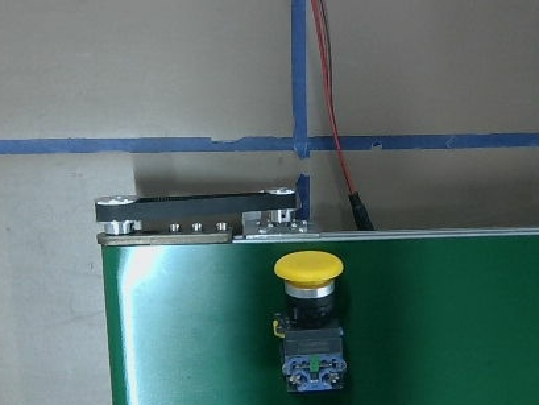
| the yellow-capped button longest dimension | 4.0 centimeters. |
| camera depth of the yellow-capped button | 35.4 centimeters. |
